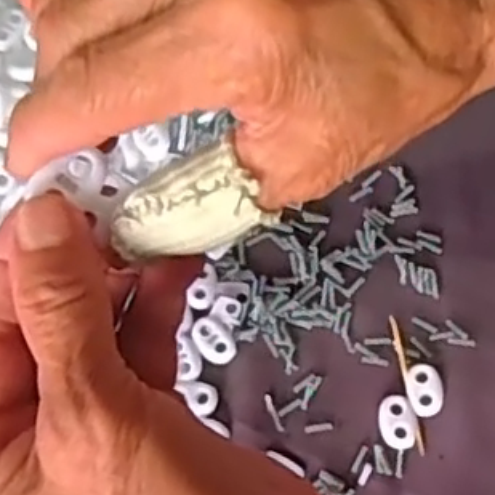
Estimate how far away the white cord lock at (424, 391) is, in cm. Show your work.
Endpoints: (423, 362), (424, 419)
Real size ≈ 2.5 cm
Size in pixels = sqrt((424 - 423)^2 + (419 - 362)^2) = 57 px
Focal length ≈ 930 px
Distance from the camera = focal length * real size / size in pixels = 930 * 2.5 / 57 = 40.8 cm
